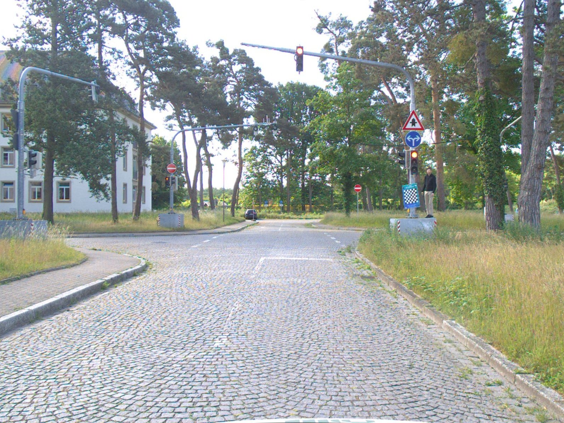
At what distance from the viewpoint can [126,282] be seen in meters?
12.9

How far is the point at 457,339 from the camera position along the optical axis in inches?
282

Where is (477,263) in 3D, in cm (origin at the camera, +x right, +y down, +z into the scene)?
(330, 84, 951)

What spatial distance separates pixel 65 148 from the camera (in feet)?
110

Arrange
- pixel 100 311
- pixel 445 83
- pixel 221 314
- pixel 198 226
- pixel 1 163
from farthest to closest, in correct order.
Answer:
1. pixel 1 163
2. pixel 198 226
3. pixel 445 83
4. pixel 100 311
5. pixel 221 314

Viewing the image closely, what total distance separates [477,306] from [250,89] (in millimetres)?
59819

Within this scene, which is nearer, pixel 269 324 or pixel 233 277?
pixel 269 324

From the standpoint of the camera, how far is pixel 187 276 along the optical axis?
13.3 metres

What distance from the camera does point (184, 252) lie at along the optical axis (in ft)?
67.7

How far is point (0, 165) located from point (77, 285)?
5697 centimetres

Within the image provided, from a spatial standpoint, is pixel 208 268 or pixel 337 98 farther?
pixel 337 98

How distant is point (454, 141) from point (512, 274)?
1732 inches

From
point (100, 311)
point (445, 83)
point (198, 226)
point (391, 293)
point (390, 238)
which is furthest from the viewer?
point (198, 226)

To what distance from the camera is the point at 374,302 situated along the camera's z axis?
9.68m

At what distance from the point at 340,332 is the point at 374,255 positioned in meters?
9.41

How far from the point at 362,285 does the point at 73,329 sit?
6.14 m

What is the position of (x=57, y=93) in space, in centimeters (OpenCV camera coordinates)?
(-1352, -681, 3476)

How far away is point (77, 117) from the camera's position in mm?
35535

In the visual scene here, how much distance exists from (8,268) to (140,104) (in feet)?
110

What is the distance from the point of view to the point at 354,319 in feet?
26.5

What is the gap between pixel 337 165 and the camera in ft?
166

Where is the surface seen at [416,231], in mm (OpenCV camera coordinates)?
(4842, 697, 20340)

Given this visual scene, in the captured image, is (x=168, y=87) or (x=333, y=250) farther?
(x=168, y=87)
